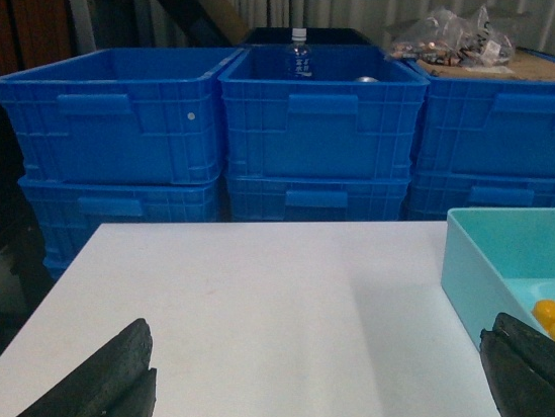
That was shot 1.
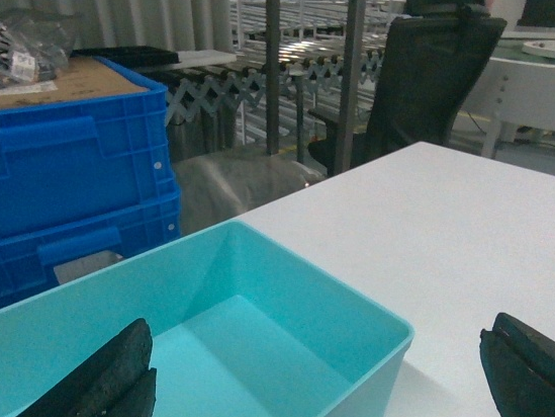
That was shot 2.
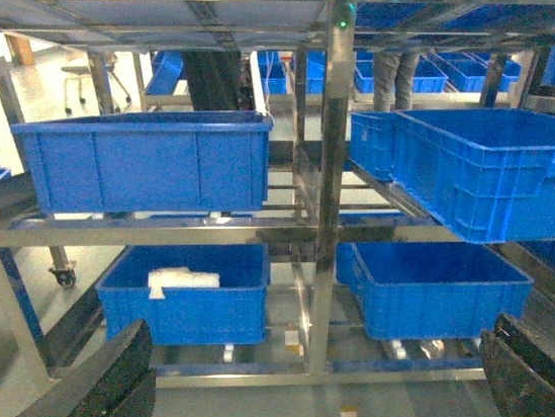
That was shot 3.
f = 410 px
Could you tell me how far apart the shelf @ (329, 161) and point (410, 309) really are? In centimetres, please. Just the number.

54.2

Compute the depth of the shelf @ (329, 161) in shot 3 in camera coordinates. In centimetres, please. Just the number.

70.8

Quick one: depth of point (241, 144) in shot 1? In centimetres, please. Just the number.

66.1

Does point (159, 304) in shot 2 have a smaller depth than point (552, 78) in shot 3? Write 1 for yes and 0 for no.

1

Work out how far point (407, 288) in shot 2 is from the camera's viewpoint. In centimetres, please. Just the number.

50.5

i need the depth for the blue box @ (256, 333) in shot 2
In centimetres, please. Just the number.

42.8

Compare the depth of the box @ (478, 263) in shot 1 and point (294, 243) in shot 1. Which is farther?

point (294, 243) in shot 1

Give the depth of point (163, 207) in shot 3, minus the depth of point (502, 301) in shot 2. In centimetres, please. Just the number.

33.0

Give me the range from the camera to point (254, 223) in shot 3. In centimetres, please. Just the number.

79.4

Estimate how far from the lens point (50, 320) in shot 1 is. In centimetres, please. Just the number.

45.3

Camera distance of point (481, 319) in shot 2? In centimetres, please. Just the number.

45.5

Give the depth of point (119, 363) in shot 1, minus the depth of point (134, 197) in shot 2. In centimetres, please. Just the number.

-52.1

